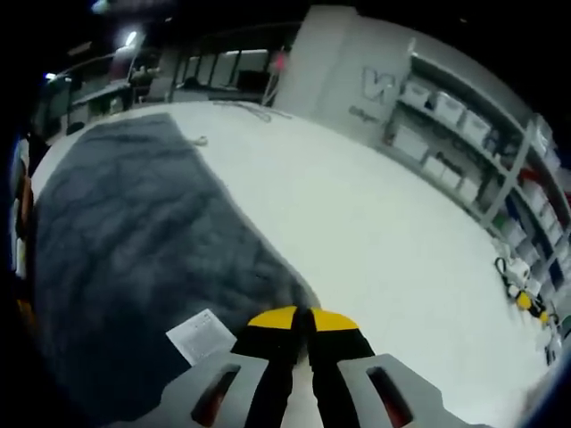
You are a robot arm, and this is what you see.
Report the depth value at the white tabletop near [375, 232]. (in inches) around 9 inches
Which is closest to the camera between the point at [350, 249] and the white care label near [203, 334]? the white care label near [203, 334]
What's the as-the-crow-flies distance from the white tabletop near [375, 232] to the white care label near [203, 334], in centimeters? around 22 centimeters
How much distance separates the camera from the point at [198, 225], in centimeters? around 15 centimeters
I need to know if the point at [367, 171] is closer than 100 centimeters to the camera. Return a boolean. true
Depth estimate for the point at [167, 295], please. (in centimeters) around 9 centimeters
